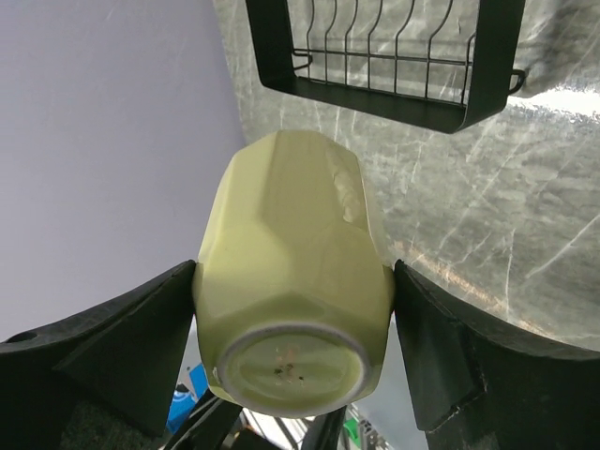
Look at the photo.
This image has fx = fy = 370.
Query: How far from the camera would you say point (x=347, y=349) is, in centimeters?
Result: Its depth is about 11.5 centimeters.
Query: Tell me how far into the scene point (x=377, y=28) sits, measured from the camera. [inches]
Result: It's about 14.1 inches away.
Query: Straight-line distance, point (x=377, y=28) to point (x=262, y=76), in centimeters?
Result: 14.8 centimeters
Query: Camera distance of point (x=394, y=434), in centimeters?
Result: Around 76.1 centimeters.
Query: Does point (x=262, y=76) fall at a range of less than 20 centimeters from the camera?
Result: no
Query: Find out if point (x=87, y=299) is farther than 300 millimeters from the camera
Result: yes
